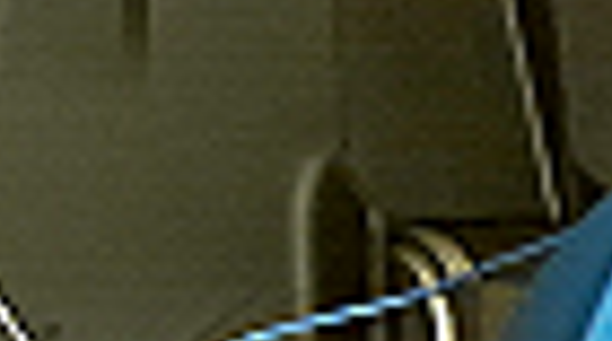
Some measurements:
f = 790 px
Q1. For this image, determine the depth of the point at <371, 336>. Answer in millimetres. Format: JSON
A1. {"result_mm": 432}

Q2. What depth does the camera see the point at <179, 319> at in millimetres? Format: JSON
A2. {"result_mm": 433}

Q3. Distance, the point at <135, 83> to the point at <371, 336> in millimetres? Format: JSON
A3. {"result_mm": 196}

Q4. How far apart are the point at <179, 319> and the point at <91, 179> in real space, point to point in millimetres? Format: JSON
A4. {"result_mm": 91}

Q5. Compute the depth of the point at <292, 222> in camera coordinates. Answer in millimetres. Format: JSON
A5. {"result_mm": 469}

